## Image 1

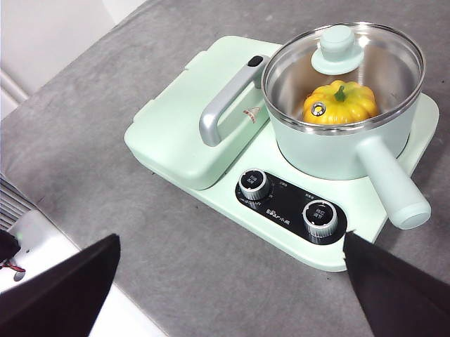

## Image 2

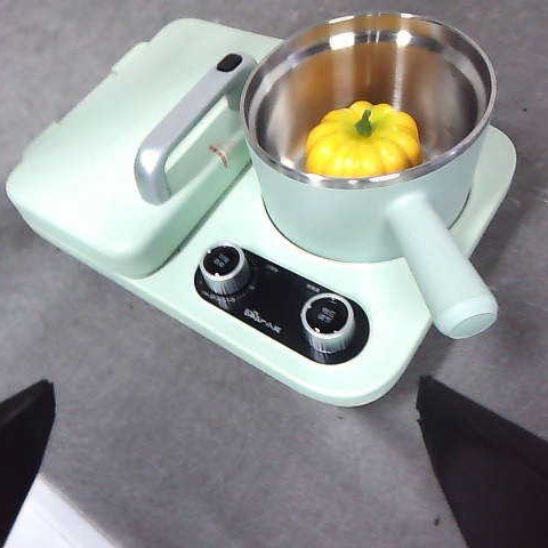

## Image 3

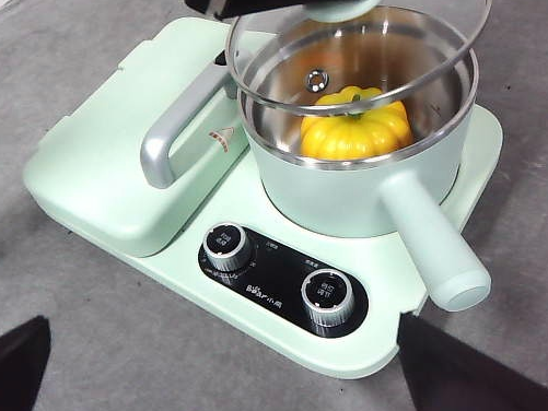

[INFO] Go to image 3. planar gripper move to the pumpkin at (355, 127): right: 9.5 centimeters, then up: 0.2 centimeters
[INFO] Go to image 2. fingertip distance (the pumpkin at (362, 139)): 27.1 centimeters
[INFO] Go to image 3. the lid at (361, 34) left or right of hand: right
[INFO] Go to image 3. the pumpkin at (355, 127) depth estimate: 35.2 centimeters
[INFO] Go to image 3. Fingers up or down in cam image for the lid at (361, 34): up
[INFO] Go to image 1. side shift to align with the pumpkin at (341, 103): right: 12.1 centimeters
